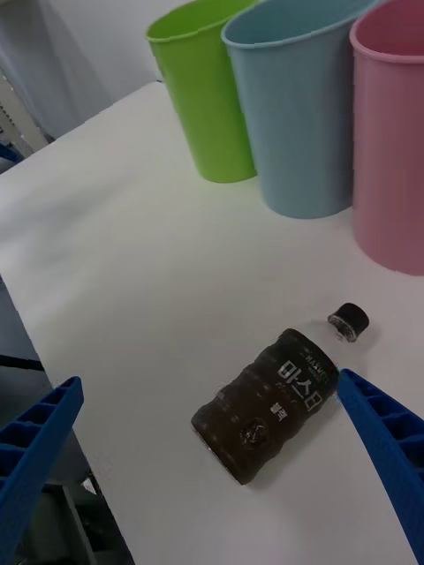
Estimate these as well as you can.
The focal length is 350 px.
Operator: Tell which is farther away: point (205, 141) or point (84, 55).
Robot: Point (84, 55).
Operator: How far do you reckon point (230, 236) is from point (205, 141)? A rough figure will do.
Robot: 0.16 m.
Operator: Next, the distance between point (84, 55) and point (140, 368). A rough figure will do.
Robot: 1.32 m.
